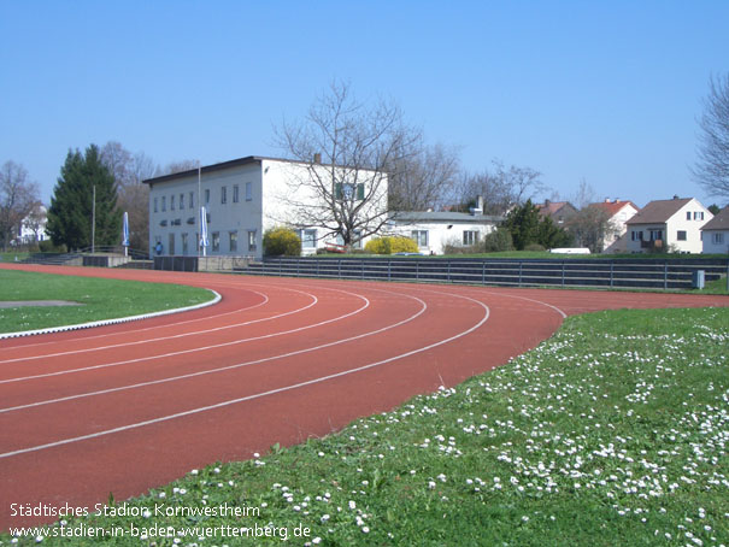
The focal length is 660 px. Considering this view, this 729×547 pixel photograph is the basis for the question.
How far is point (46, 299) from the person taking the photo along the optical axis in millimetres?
23016

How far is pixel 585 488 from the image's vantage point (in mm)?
5043

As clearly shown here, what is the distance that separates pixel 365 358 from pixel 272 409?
3917 millimetres

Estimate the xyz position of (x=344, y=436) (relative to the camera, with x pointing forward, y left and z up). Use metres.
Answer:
(6.64, 0.20, -1.63)

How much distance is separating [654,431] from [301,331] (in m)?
10.1

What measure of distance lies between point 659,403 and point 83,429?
6.64m

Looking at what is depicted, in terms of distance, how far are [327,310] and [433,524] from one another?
1670cm

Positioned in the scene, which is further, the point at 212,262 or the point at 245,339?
the point at 212,262

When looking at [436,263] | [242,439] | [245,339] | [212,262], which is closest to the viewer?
[242,439]

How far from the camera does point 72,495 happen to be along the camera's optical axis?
5336 millimetres

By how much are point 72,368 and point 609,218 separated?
7037 cm

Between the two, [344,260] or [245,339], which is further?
[344,260]

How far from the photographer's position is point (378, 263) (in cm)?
3872

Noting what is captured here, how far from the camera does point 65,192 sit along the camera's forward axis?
244 ft

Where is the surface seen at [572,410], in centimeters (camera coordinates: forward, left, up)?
(762, -239, -157)

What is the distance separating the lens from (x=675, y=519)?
175 inches

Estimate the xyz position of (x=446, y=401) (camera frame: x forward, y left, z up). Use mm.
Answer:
(8133, -1003, -1572)

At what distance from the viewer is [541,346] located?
12.8m

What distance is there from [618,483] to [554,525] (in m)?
1.07

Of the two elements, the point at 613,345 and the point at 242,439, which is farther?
the point at 613,345

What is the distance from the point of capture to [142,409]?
328 inches

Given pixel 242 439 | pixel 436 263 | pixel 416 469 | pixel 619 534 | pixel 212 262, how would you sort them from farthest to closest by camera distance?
1. pixel 212 262
2. pixel 436 263
3. pixel 242 439
4. pixel 416 469
5. pixel 619 534

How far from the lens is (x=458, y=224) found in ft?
191
